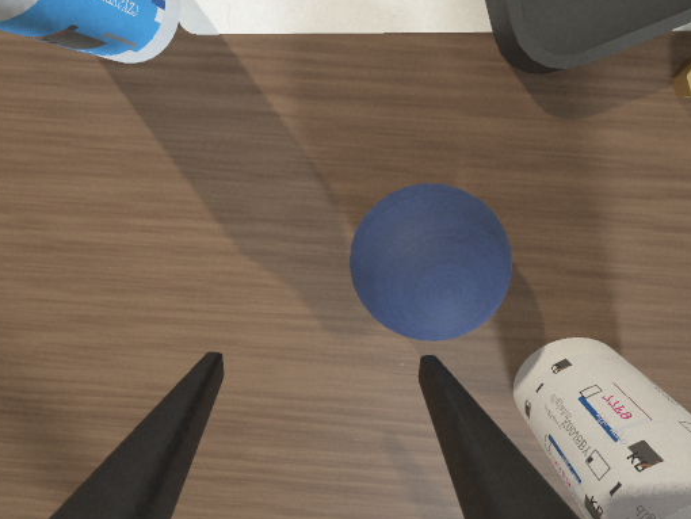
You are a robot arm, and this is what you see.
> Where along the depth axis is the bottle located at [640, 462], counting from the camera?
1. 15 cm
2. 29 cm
1
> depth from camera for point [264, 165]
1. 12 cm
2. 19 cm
2
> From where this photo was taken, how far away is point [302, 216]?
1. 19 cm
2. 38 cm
1
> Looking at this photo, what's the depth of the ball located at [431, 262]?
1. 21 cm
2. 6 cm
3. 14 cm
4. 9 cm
3
